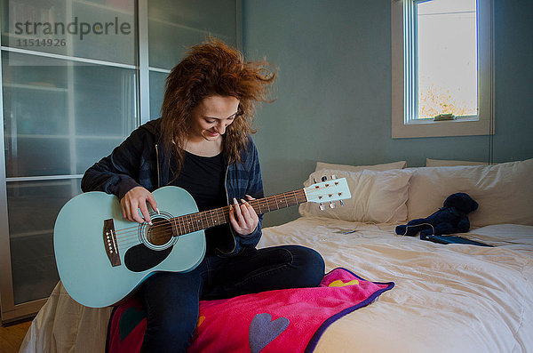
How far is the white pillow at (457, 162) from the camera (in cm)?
227.7
